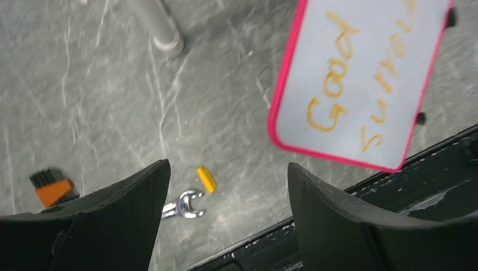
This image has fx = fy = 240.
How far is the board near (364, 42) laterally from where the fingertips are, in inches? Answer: right 5.3 inches
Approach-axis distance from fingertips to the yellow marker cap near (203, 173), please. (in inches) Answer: about 4.3 inches
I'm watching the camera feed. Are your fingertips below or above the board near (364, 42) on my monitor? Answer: below
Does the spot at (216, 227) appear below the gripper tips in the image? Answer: yes
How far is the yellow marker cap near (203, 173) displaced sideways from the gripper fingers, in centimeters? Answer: left 4.8 centimeters
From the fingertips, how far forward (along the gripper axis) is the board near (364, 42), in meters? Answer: about 0.152 meters
